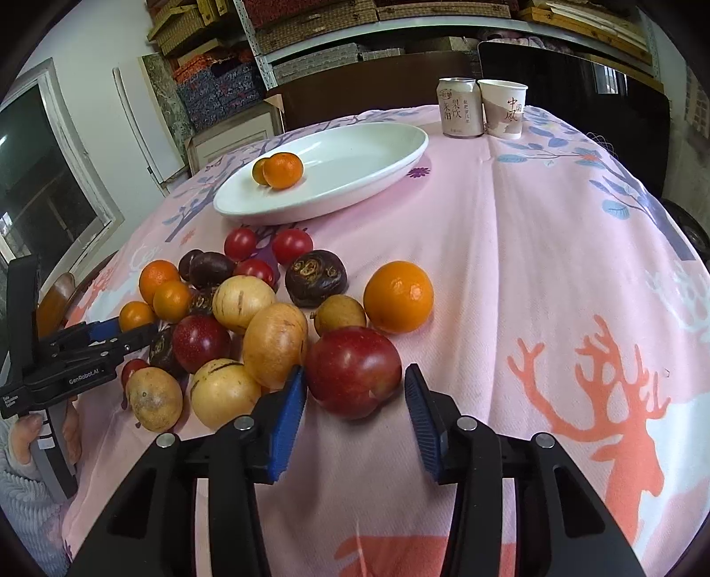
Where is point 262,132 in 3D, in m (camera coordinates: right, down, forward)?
(-0.439, -0.787, 1.036)

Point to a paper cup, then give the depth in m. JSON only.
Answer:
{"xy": [503, 108], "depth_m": 0.258}

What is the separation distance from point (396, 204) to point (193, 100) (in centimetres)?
164.7

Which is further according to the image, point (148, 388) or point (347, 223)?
point (347, 223)

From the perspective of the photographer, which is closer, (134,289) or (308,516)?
(308,516)

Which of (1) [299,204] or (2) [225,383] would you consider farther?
(1) [299,204]

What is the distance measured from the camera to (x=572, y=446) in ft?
0.262

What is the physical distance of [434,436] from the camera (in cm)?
7.2

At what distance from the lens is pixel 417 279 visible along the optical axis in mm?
132

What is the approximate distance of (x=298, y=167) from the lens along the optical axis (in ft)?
0.911

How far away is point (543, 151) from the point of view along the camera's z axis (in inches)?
9.51

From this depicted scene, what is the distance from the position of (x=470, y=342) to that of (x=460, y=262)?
5.9 cm

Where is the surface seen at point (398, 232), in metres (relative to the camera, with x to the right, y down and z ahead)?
(0.032, -0.054, 0.204)

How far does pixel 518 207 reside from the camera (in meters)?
0.185

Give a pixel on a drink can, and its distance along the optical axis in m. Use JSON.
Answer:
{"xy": [458, 106], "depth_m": 0.285}

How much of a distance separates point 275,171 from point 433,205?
0.178 meters

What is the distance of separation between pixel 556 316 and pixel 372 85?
1149 millimetres

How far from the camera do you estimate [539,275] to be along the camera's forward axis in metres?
0.140

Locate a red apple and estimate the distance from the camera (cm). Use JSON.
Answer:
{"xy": [353, 371], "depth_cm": 10.1}

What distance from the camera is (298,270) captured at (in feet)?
0.560

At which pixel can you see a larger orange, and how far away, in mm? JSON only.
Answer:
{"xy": [397, 295], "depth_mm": 129}
